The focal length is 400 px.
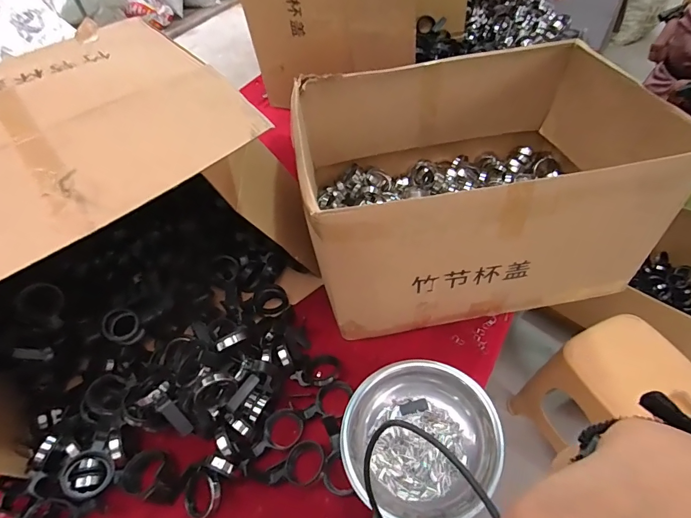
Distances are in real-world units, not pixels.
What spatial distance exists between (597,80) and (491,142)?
277 mm

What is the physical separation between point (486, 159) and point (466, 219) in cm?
54.3

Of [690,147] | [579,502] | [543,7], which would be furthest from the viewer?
[543,7]

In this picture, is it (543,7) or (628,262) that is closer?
(628,262)

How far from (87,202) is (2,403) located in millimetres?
524

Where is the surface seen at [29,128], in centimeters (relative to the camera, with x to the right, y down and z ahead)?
(-46.6, -19.4, 62.8)

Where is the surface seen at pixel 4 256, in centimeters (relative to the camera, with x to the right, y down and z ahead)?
(-42.6, -0.2, 53.4)

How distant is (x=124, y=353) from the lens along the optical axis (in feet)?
2.682

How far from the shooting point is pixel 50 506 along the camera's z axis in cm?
68.8

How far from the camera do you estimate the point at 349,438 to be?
0.686 meters

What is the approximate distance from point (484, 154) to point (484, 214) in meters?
0.536

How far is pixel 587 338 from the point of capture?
3.435 feet

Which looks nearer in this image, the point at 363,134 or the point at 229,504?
the point at 229,504

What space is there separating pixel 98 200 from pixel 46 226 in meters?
0.068

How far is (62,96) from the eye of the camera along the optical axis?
0.677 m

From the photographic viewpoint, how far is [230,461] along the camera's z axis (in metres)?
0.679

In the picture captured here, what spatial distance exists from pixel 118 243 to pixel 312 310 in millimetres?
419

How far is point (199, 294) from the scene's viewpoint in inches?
35.22

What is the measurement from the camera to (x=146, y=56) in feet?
2.418

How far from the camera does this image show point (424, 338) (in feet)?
2.732

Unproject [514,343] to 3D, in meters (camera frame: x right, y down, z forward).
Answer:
(0.705, 0.351, 1.632)

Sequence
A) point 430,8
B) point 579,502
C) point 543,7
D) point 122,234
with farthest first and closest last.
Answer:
1. point 543,7
2. point 430,8
3. point 122,234
4. point 579,502

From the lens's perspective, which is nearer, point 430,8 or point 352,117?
point 352,117
